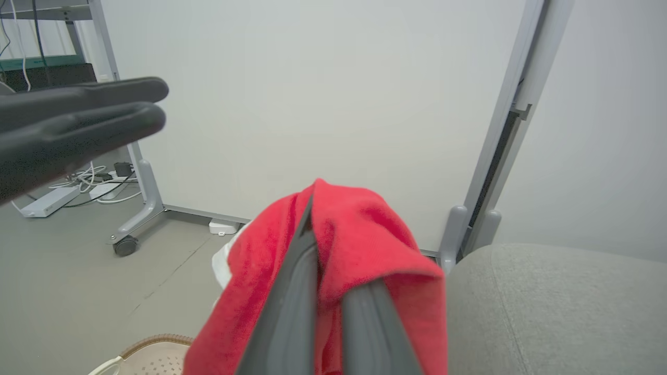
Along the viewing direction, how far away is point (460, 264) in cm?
41.4 cm.
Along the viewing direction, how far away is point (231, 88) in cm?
62.8 cm.
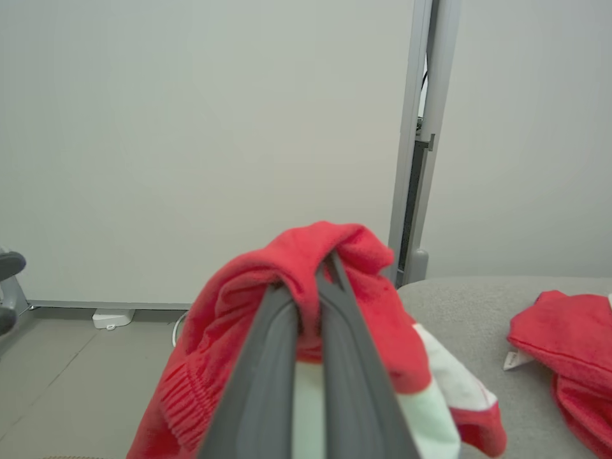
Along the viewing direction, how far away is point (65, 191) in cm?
67.8 cm.
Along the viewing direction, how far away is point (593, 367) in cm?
20.7 cm.
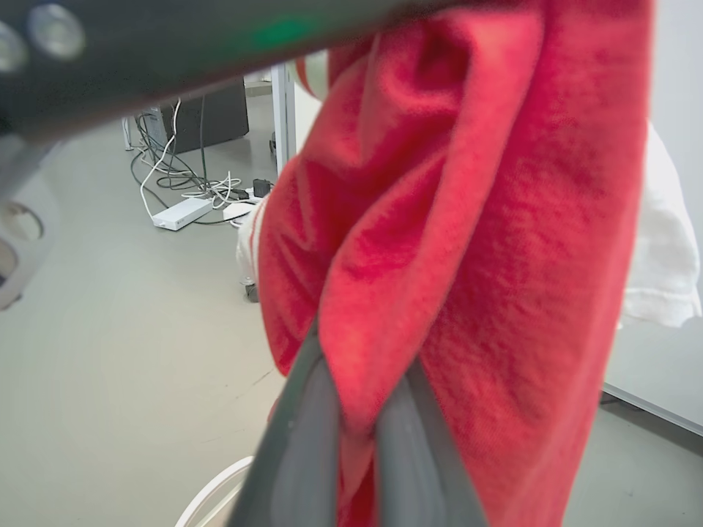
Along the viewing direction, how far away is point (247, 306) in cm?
86.0 cm.
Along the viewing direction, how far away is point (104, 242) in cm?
108.5 cm.
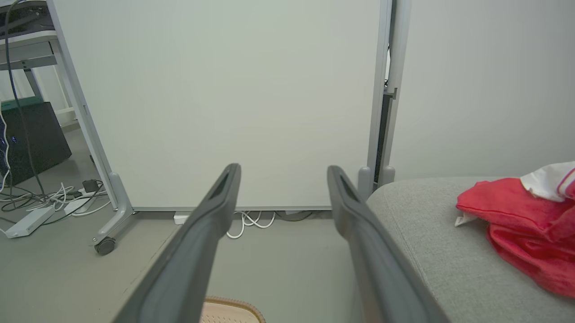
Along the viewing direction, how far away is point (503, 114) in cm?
62.9 cm.
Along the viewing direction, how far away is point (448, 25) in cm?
55.4 cm.
